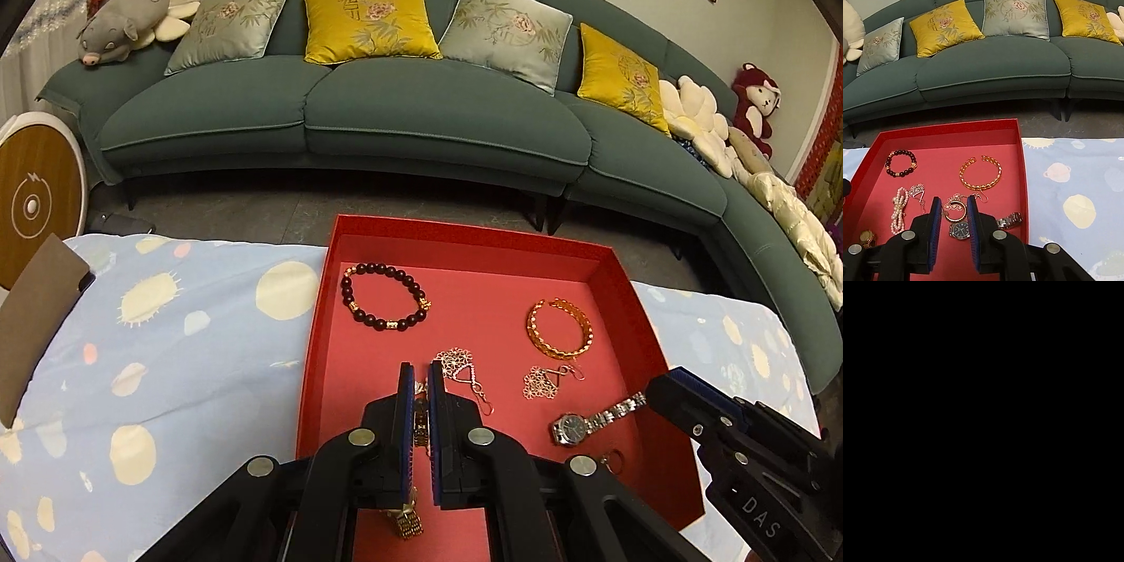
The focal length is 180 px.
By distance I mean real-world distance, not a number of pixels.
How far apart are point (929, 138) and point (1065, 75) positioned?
0.652 m

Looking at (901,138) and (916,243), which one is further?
(901,138)

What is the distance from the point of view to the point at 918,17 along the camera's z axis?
0.967 m

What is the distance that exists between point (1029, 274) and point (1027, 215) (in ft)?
0.316

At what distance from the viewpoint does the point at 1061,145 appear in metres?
0.263

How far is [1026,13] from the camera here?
827 mm

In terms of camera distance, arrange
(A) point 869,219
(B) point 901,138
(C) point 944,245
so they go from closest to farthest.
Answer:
(C) point 944,245
(A) point 869,219
(B) point 901,138

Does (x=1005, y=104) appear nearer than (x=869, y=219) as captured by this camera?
No

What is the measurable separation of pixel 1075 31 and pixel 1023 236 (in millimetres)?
1134

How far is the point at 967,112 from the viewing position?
1.072 meters

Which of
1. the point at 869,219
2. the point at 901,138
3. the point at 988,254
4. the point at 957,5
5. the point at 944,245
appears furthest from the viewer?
the point at 957,5

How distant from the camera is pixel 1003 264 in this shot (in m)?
0.059

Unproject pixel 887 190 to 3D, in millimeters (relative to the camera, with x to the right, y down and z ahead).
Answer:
(-150, 78, 241)

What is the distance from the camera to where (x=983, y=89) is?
738 mm

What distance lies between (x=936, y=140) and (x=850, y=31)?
5.445 ft

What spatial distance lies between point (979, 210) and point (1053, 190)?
0.320ft

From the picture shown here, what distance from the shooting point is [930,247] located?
6.6 centimetres

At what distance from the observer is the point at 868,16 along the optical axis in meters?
1.073

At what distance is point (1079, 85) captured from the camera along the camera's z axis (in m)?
0.687

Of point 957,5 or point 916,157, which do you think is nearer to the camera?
point 916,157

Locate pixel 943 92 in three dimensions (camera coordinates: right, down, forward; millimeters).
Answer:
(-172, -218, 762)

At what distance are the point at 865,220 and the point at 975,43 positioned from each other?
0.944m

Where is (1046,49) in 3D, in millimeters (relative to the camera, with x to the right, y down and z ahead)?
(304, -413, 697)
